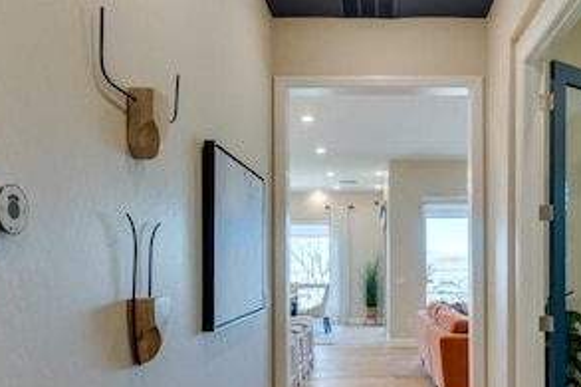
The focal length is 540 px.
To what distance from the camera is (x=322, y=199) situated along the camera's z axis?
38.1ft

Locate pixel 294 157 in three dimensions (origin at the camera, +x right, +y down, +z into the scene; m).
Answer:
(0.13, -0.49, 8.35)

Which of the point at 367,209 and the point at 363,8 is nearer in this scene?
the point at 363,8

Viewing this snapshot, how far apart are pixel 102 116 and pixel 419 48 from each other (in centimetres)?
269

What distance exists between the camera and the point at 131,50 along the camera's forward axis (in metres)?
1.76

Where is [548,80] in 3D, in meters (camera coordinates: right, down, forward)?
(1.41, -0.62, 2.86)

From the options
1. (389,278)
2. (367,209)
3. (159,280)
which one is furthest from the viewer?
(367,209)

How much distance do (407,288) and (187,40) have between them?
22.5ft

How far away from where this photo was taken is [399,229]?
8.49 metres

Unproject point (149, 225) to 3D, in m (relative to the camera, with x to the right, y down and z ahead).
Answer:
(-0.42, 0.11, 1.82)

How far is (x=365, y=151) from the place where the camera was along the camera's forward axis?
7.91 m

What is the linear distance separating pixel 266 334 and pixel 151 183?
1.92 meters

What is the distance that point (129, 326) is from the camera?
5.32ft

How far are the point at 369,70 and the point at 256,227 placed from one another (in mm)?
1404

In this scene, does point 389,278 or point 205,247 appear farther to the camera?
point 389,278

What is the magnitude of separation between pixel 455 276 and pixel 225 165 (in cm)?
715

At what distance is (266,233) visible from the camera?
11.8ft

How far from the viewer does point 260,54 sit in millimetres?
3559

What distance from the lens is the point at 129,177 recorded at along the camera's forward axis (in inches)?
67.4

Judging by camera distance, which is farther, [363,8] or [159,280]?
[363,8]

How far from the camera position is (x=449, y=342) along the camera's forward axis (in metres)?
4.32

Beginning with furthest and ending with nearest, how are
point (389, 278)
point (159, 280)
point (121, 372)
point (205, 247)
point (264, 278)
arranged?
point (389, 278), point (264, 278), point (205, 247), point (159, 280), point (121, 372)

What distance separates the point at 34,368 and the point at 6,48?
642mm
